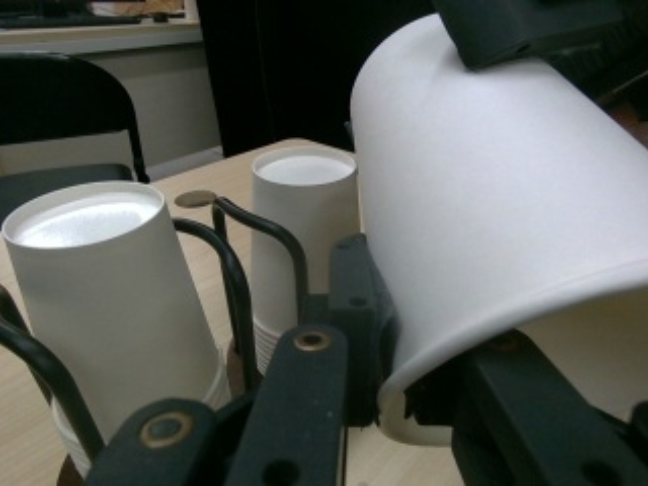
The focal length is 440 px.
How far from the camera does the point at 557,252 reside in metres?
0.063

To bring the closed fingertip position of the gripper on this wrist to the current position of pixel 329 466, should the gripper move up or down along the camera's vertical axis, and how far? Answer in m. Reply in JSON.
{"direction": "down", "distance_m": 0.017}

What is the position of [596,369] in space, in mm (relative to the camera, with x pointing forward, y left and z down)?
(125, -80, 37)

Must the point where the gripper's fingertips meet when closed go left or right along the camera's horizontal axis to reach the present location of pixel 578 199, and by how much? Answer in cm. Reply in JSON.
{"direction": "right", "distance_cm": 2.6}

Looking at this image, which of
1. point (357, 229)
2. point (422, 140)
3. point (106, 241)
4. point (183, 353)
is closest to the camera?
point (422, 140)

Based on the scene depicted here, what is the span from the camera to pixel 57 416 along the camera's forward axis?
0.622 feet

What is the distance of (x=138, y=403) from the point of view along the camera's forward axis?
17.7 cm

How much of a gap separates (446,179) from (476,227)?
0.53 inches

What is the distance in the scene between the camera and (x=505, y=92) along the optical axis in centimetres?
8.7

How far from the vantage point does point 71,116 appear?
86.4 cm

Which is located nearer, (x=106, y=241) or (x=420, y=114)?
(x=420, y=114)

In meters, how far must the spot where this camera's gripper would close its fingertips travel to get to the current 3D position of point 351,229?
0.120

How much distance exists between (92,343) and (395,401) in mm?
123

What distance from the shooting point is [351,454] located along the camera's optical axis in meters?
0.242

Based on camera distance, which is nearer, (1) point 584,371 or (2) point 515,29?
(2) point 515,29

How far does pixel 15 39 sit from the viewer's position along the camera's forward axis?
129.1 cm

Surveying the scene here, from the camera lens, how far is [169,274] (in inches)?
6.72

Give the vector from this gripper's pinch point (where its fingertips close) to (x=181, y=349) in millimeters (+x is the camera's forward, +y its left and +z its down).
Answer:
(69, 72, 36)

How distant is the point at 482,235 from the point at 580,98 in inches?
1.62

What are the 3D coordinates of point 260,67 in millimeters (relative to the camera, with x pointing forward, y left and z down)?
(1378, 198, -548)

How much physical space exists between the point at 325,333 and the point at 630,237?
4.7cm

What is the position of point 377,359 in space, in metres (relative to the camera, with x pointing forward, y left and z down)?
(0.079, -0.010, 0.021)

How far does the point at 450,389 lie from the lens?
79mm

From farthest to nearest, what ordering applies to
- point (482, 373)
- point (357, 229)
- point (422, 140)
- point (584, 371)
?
point (357, 229) → point (584, 371) → point (422, 140) → point (482, 373)

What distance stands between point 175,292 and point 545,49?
5.82 inches

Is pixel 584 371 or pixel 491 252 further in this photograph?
pixel 584 371

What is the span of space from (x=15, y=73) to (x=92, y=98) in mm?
122
